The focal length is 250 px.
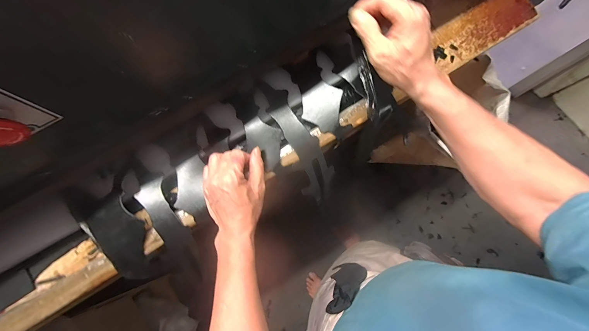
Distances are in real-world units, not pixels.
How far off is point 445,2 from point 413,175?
3.094 feet

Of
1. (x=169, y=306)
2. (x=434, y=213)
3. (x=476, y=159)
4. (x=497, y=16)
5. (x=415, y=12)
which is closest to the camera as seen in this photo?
(x=415, y=12)

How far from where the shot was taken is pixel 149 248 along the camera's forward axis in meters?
0.386

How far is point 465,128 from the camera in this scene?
306 mm

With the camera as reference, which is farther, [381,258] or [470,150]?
[381,258]

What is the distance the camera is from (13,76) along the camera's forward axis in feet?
0.990

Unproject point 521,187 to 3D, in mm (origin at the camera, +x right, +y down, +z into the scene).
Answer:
(269, 26, 297)

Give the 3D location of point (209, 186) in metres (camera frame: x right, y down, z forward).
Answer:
(-0.120, 0.029, 0.354)

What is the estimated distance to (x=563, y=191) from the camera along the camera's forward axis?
27.4 cm

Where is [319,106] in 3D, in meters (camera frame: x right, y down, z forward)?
(0.041, -0.099, 0.418)

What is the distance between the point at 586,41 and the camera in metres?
1.100

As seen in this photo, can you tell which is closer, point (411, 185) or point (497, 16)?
point (497, 16)

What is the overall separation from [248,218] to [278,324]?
3.479ft

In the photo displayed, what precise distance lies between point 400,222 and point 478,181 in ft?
3.399

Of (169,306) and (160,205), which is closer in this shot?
(160,205)

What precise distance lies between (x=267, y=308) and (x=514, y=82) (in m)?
1.721

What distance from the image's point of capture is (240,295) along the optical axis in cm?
31.3

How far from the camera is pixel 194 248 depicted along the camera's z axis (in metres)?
0.400

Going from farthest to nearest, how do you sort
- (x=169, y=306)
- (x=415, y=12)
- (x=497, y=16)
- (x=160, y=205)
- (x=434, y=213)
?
(x=434, y=213), (x=169, y=306), (x=497, y=16), (x=160, y=205), (x=415, y=12)

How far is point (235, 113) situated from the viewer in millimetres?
414

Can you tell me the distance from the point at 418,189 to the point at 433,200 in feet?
0.278

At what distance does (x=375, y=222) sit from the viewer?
50.80 inches

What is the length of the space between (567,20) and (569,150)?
68.0cm
